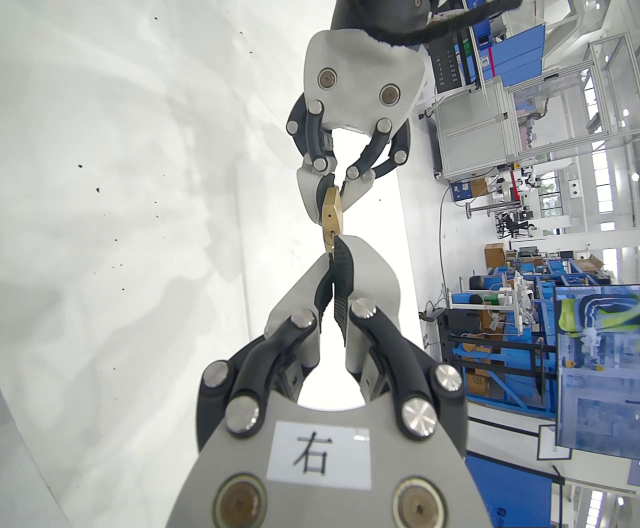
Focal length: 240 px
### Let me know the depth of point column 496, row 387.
Estimated at 258.1 centimetres.

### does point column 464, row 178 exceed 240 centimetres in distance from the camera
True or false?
true

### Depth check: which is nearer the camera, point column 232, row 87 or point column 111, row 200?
Point column 111, row 200 is closest.

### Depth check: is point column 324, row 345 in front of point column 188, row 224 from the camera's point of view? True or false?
false

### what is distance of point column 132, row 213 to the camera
18.6 centimetres from the camera.

